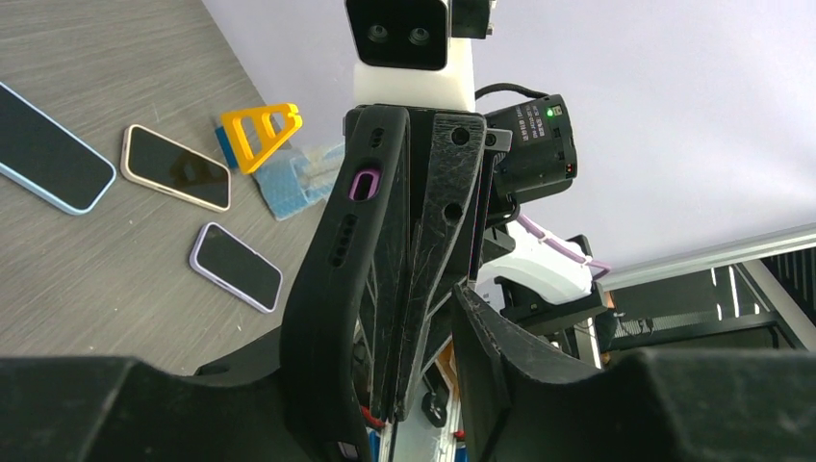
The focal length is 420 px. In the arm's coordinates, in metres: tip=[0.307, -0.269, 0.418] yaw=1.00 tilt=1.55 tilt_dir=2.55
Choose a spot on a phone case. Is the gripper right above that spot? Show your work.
Phone case: pixel (18, 178)
Spot straight below the gripper: (399, 283)
Gap right in the image ≈ -0.062 m
Gap up in the image ≈ 0.205 m
Image right, in the arm's axes = (cos(yaw), sin(yaw)) = (cos(1.00), sin(1.00)) = (0.540, 0.841)
Image up, in the arm's axes = (-sin(yaw), cos(yaw)) = (-0.841, 0.540)
Move = gap right × image right + gap up × image up = -0.062 × (0.540, 0.841) + 0.205 × (-0.841, 0.540) = (-0.206, 0.059) m
Target = tip + move = (0.307, -0.269) + (-0.206, 0.059) = (0.101, -0.210) m
Distance to move = √((-0.206)² + 0.059²) = 0.214 m
Lined up (within 0.02 m)? 0.214 ≥ 0.02, so no
